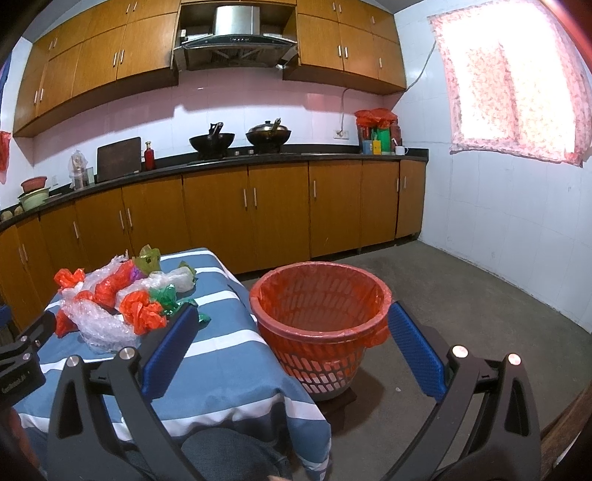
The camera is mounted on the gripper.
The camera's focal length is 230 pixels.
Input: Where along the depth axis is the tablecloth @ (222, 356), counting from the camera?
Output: Roughly 28 cm
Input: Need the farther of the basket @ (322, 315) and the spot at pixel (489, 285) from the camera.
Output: The spot at pixel (489, 285)
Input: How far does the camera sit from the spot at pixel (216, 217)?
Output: Roughly 122 cm
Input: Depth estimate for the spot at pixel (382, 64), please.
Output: Roughly 144 cm
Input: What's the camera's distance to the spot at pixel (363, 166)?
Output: Roughly 146 cm
